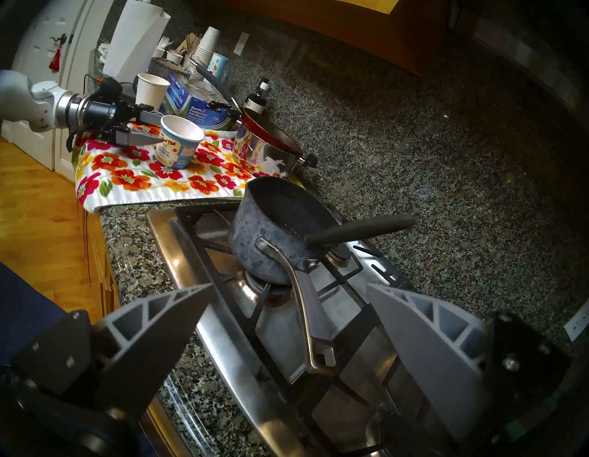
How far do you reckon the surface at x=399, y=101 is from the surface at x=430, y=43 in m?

Around 0.171 metres.

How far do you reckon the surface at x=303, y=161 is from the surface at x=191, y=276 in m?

Around 0.478 metres.

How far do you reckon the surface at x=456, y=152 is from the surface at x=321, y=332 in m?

Around 0.584 metres.

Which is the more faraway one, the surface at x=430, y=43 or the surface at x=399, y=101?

the surface at x=399, y=101

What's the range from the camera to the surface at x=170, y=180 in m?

0.416 metres or so.

